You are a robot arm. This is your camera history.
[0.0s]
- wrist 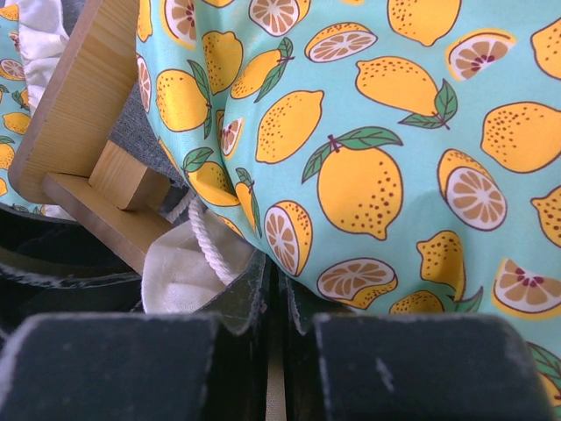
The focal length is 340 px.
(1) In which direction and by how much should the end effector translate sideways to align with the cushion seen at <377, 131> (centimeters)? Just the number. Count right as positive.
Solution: +2.8
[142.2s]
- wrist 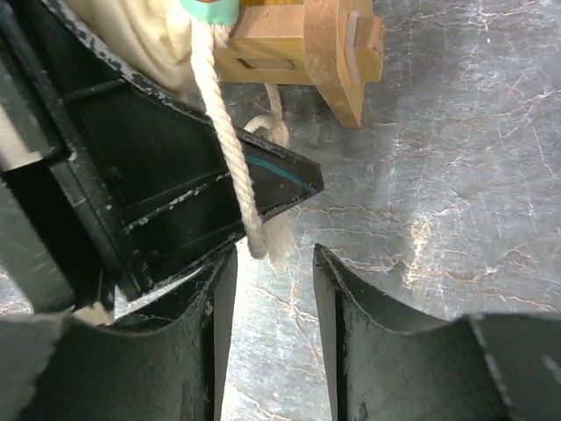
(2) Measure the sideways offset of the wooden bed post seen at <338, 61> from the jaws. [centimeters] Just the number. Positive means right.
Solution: +1.9
